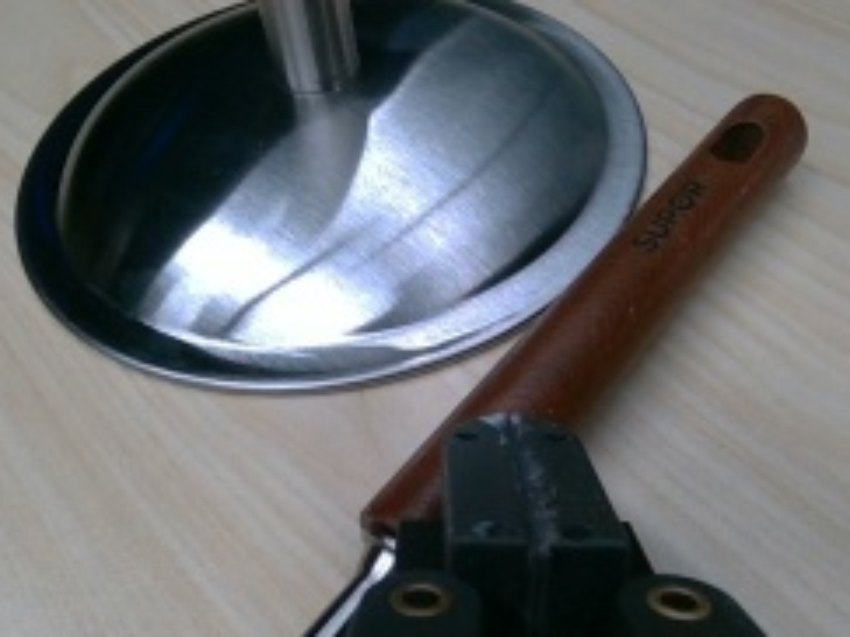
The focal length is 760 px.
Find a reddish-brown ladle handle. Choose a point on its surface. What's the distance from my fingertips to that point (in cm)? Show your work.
Where the fingertips would meet: pixel (489, 464), depth ~ 11.2 cm
Reddish-brown ladle handle: pixel (568, 358), depth ~ 10.8 cm
Forward = object depth - fingertip depth = 10.8 - 11.2 = -0.4 cm
Right of the fingertips ~ 1.1 cm
Down from the fingertips ~ -1.5 cm
Straight-line distance = sqrt(forward**2 + right**2 + down**2) = sqrt((-0.4)**2 + 1.1**2 + (-1.5)**2) = 1.9 cm
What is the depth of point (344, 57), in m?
0.163
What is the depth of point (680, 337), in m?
0.144
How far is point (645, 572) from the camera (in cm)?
7.8
